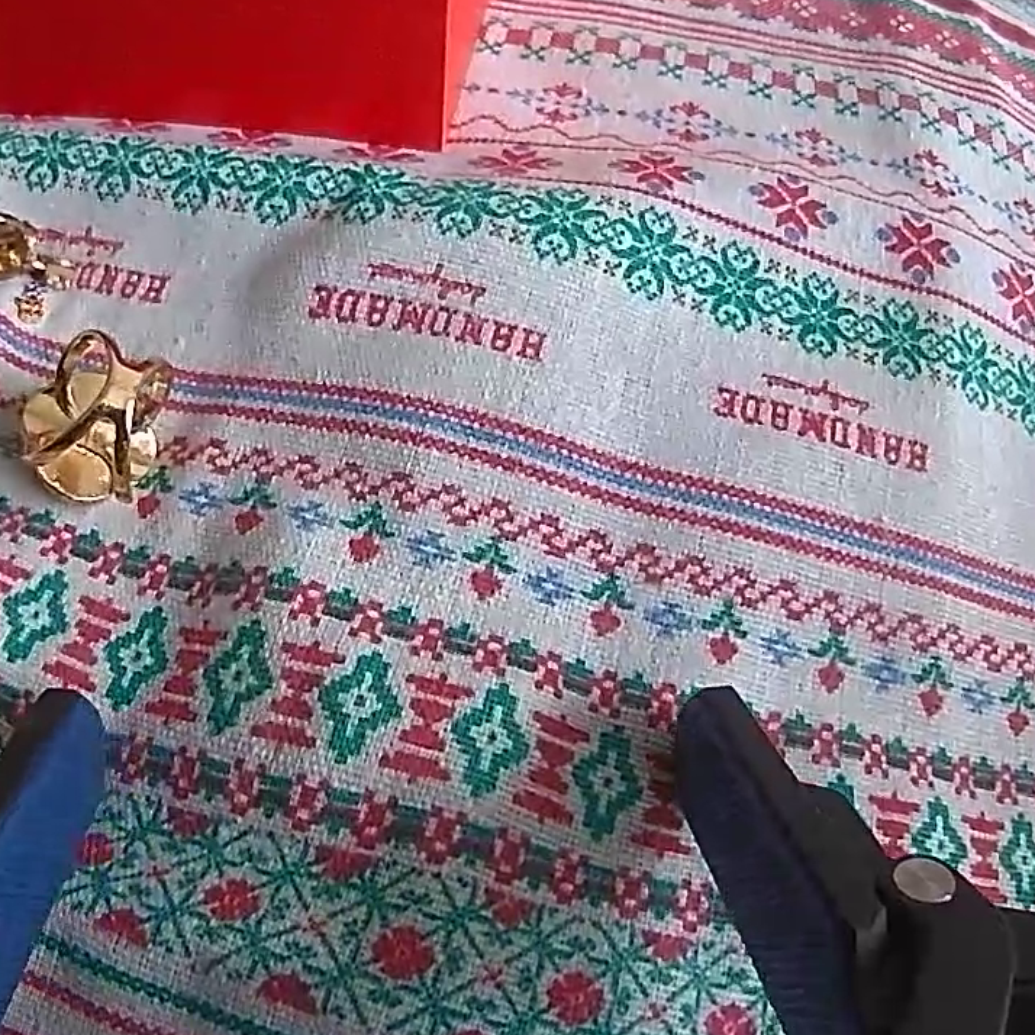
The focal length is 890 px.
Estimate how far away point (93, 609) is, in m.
0.131
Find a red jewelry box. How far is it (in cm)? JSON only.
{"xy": [223, 15], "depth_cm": 16.3}
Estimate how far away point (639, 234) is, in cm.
15.6
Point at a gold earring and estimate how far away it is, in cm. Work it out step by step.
Position in the image: (87, 439)
Edge pixels: (61, 494), (126, 360)
Span in the image = sqrt((126 - 61)^2 + (494 - 360)^2) = 149 px
Real span: about 2.5 cm
Distance from the camera = focal length * real span / span in the image = 890 * 2.5 / 149 = 14.9 cm
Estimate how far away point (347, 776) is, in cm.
11.2
